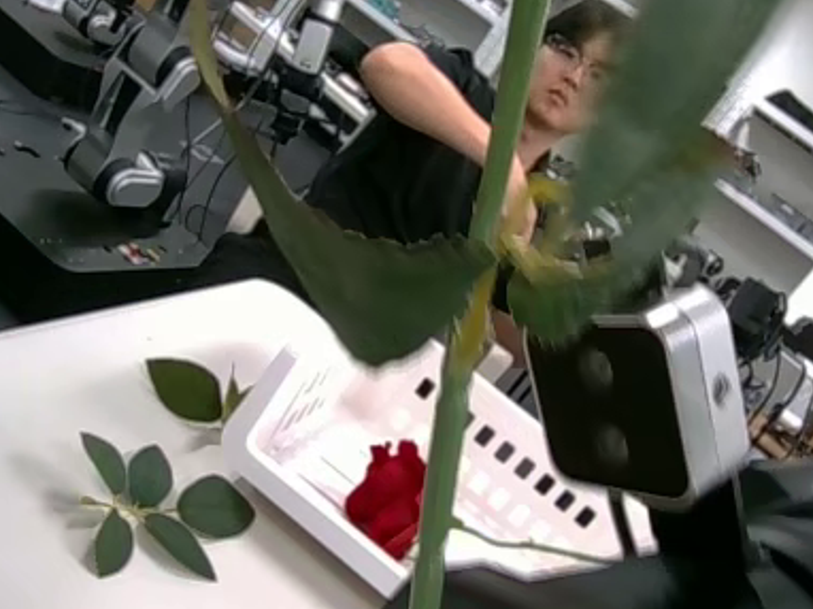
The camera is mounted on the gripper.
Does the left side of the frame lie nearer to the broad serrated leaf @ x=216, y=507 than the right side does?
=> yes
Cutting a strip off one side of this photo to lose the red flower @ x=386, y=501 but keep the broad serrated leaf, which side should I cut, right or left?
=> right
